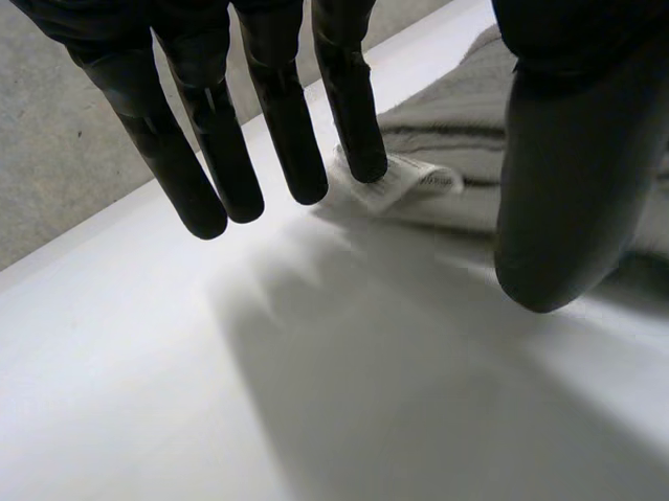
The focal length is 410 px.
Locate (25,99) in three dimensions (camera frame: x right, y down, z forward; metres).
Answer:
(-0.390, -0.191, 0.517)

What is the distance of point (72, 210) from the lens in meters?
0.577

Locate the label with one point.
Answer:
[401,181]

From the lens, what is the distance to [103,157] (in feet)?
1.879

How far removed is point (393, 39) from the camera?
68.3 cm

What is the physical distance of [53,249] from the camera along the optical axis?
52.6 centimetres

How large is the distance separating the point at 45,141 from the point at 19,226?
0.122m

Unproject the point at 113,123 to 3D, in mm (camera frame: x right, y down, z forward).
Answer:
(-305, -175, 566)

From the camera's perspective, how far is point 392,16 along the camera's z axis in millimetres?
689

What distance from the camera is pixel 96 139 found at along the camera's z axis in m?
0.564

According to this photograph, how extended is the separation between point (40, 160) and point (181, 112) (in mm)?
195

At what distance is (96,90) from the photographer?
546 millimetres

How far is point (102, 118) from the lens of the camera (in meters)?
0.558

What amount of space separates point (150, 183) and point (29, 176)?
14.8cm

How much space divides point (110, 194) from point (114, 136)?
0.082 m
